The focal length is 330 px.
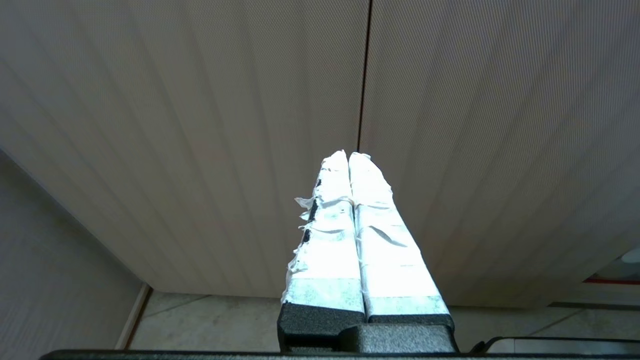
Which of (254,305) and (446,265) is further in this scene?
(254,305)

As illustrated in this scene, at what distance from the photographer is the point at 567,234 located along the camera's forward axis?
46.0 cm

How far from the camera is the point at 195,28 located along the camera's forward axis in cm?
26.0

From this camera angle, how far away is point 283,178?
0.395m

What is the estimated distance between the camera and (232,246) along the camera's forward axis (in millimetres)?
536

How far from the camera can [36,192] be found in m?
0.484

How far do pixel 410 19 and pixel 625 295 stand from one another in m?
0.777

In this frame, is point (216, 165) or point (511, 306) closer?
point (216, 165)

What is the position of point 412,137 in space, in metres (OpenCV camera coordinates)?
(0.093, -0.048, 0.334)

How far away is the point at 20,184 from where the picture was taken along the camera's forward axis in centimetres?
46.0

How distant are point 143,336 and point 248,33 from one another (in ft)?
2.377

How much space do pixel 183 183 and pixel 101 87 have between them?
0.470 ft

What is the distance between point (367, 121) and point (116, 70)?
238 mm

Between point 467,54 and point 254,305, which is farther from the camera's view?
point 254,305

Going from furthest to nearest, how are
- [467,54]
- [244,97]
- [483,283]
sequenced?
1. [483,283]
2. [244,97]
3. [467,54]

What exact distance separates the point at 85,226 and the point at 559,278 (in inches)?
31.93

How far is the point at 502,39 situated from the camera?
0.829 feet

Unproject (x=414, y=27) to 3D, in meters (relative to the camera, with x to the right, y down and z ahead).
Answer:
(0.071, -0.120, 0.249)

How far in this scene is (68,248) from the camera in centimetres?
54.7

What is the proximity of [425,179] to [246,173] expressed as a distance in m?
0.212

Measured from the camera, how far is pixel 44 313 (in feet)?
1.658

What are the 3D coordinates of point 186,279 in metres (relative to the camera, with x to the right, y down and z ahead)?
(-0.275, 0.192, 0.659)

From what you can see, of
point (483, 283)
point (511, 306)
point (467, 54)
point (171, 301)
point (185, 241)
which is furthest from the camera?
point (171, 301)
